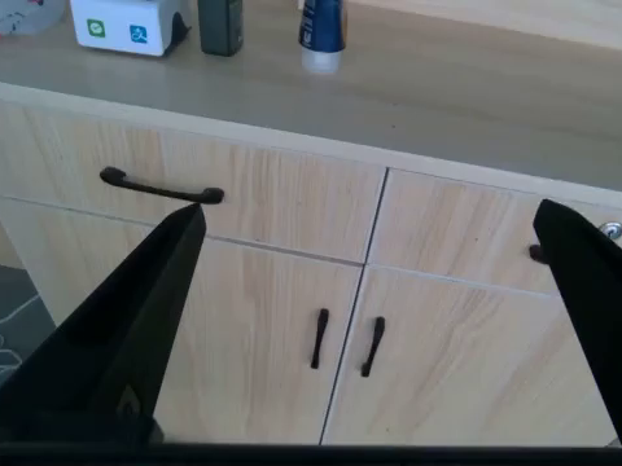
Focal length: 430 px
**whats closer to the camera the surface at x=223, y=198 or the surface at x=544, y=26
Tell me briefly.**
The surface at x=223, y=198, I think.

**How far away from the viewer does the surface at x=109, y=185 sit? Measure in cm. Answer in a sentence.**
The depth is 47.8 cm.

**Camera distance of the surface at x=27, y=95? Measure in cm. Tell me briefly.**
41.9 cm or so.

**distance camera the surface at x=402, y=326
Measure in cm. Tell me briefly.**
Roughly 54.8 cm.

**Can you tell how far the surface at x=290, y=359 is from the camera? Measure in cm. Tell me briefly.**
About 63.8 cm from the camera.

